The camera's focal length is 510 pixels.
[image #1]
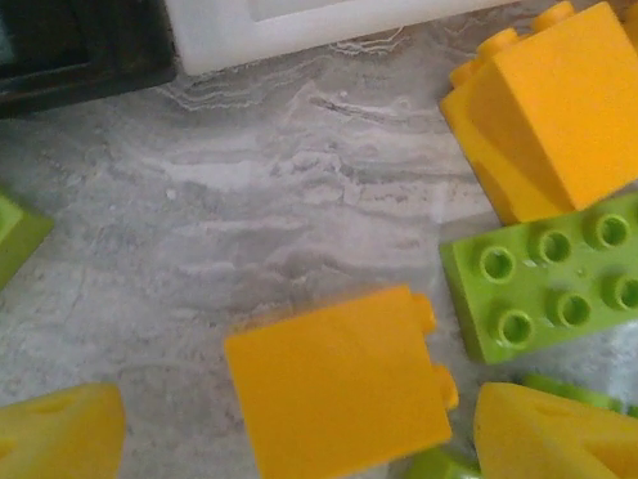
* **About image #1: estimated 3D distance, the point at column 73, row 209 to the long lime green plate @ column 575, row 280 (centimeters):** 12.9
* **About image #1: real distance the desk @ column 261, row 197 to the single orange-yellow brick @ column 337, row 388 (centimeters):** 5.4
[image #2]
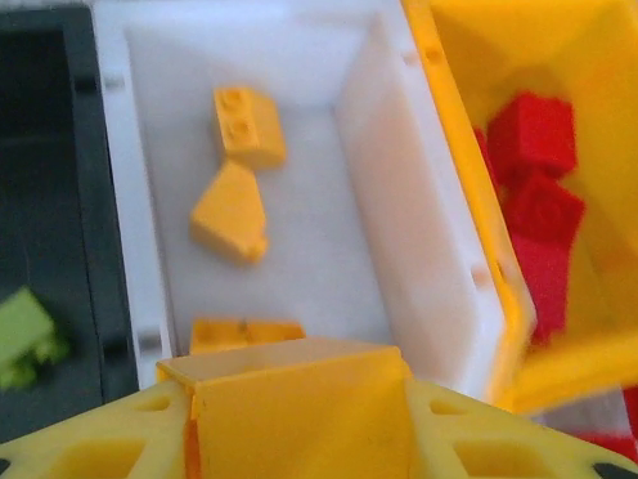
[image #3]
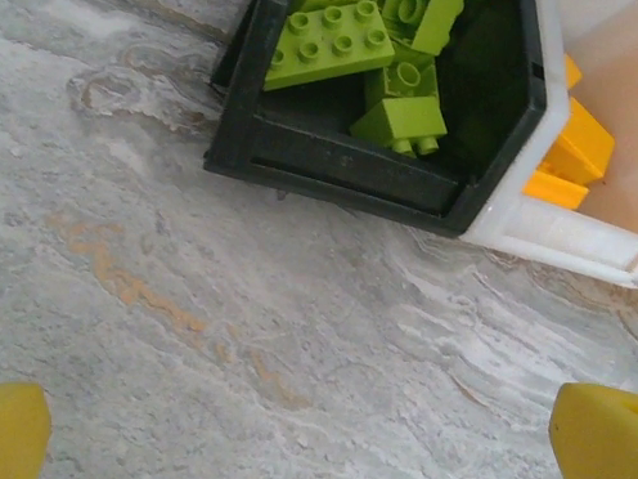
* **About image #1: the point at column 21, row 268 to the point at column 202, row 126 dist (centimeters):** 5.7
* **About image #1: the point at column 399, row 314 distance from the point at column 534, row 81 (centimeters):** 5.9
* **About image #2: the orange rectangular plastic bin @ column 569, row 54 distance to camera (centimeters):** 26.7
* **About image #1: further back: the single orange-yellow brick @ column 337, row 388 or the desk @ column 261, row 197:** desk
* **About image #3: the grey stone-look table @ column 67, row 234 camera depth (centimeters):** 18.3
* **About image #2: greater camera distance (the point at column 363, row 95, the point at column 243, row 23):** point at column 363, row 95
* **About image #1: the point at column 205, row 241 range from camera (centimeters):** 12.8
